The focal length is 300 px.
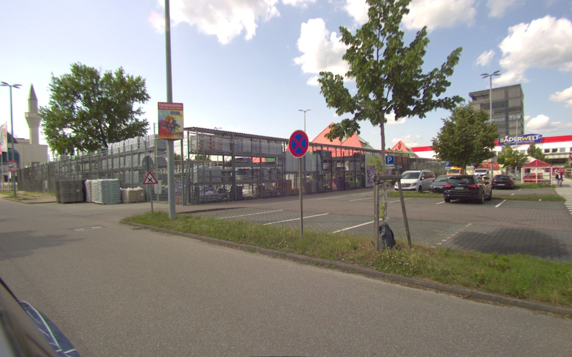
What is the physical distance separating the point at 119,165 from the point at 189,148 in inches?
344

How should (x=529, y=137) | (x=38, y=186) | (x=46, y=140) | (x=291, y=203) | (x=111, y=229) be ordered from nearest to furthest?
(x=111, y=229) < (x=291, y=203) < (x=38, y=186) < (x=46, y=140) < (x=529, y=137)

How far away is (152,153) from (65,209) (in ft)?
21.3

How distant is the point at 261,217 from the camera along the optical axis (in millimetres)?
11401

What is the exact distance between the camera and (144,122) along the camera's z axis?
5905 centimetres

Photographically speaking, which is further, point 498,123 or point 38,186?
point 38,186

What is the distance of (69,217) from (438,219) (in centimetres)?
1516

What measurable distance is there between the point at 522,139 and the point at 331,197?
76.3m

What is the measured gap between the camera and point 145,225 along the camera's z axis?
9.58 metres

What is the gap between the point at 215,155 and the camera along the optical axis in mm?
20800

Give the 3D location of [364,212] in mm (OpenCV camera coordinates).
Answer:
(3506, 1443, 12557)

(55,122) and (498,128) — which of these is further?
(55,122)

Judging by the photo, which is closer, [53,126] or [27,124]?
[53,126]

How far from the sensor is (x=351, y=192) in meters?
29.0

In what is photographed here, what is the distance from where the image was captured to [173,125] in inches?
397

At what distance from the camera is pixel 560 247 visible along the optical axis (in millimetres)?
5861

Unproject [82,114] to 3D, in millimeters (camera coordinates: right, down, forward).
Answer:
(-33272, -10324, 49700)

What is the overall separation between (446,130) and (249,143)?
43.7 ft

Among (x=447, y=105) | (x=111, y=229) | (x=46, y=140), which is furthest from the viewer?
(x=46, y=140)

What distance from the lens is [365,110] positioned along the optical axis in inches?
210

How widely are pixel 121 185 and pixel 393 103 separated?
2383 cm

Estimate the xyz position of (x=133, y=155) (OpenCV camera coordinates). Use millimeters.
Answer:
(-11063, -1591, 22172)

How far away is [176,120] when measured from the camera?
1013 cm
